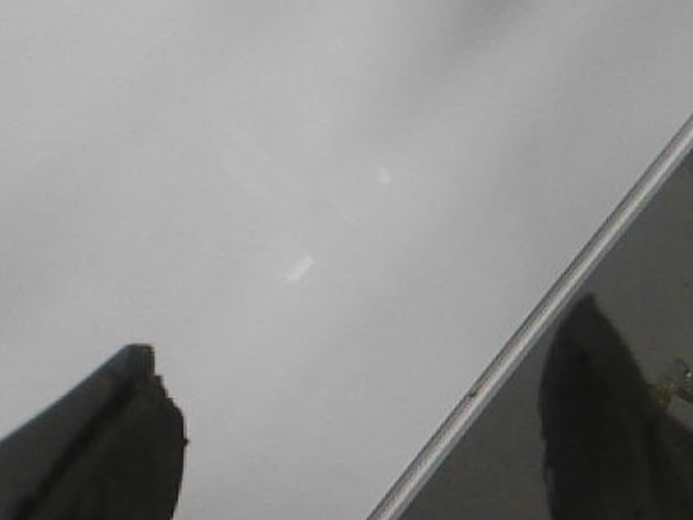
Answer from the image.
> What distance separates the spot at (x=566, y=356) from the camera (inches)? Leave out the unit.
4.4
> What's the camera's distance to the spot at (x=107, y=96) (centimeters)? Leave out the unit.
30.9
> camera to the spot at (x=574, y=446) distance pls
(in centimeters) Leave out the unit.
10.8
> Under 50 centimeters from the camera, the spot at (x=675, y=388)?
no
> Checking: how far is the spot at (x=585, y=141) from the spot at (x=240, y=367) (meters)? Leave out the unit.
0.225
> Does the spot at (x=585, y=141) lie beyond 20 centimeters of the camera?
yes
